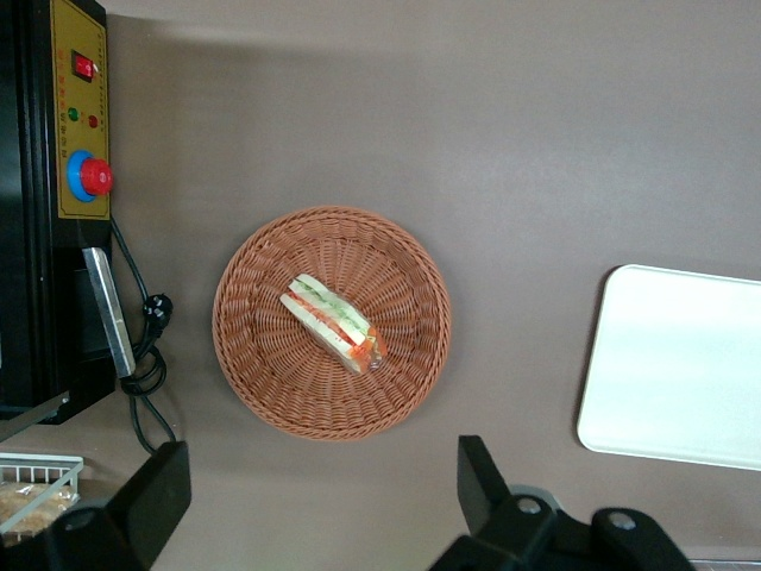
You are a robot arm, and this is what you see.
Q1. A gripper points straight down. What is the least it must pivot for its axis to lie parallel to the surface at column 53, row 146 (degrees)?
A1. 1 degree.

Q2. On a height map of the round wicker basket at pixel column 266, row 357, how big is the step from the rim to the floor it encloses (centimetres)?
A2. 4.4 centimeters.

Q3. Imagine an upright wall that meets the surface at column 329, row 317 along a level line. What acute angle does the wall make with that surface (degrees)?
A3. 44 degrees.

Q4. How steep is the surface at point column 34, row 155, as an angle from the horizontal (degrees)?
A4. 52 degrees.

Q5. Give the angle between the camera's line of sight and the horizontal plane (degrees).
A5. 83 degrees.

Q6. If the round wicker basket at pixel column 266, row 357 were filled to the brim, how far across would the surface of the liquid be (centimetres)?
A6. 27.4 centimeters.

